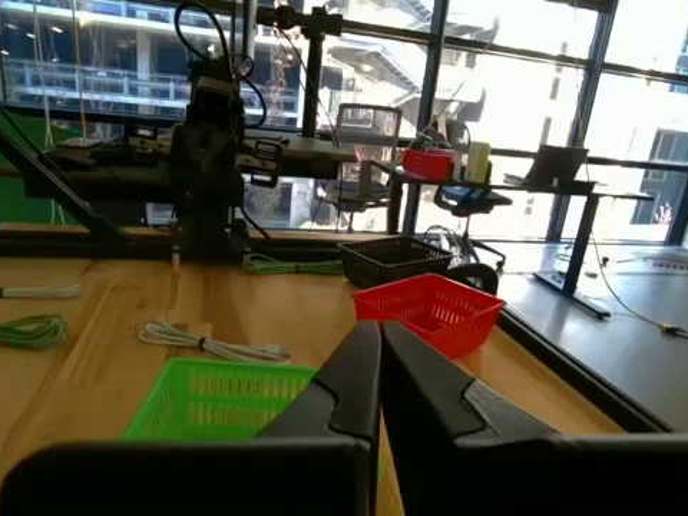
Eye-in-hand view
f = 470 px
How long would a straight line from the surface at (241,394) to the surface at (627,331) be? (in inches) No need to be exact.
122 in
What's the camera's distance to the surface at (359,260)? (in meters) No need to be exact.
0.68 m
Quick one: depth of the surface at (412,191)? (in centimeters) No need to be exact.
348 cm
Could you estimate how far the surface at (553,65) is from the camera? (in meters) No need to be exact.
3.91 m
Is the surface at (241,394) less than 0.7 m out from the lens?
yes
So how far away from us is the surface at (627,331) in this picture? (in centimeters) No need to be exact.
285 cm
